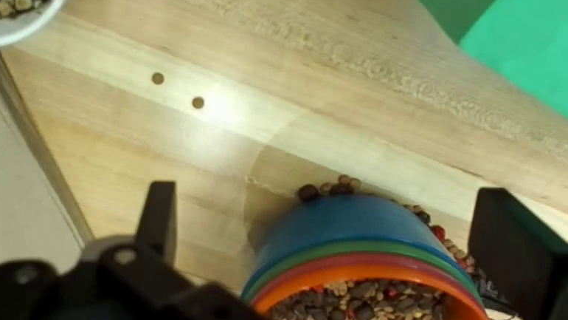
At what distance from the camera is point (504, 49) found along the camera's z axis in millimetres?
170

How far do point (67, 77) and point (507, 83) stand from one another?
20.7 centimetres

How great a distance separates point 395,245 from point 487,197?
0.091 metres

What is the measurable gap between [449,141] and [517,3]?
4.92 inches

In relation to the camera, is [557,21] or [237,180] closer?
[557,21]

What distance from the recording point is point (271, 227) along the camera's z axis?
0.307 meters

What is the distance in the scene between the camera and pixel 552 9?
163mm

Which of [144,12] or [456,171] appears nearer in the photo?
[144,12]

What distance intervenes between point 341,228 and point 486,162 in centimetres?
9.0

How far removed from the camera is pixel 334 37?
0.244 metres

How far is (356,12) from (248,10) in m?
0.047

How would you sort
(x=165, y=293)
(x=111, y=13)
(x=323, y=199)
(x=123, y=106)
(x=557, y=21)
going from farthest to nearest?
(x=323, y=199), (x=123, y=106), (x=111, y=13), (x=557, y=21), (x=165, y=293)

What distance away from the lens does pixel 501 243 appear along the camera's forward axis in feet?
0.496

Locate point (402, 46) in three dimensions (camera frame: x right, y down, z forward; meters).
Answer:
(0.053, -0.051, 0.249)

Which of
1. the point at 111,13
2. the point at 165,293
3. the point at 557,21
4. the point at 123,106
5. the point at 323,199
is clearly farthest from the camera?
the point at 323,199

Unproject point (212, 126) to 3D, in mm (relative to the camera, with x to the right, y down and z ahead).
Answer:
(-36, -17, 267)

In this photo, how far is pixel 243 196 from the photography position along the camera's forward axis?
29.3 centimetres

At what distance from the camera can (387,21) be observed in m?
0.242

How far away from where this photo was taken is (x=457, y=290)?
239 millimetres

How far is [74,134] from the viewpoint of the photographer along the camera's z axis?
265mm

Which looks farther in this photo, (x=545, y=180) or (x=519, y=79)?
(x=545, y=180)

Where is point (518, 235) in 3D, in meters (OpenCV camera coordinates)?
(0.058, 0.019, 0.143)

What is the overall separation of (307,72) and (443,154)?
8.5 cm
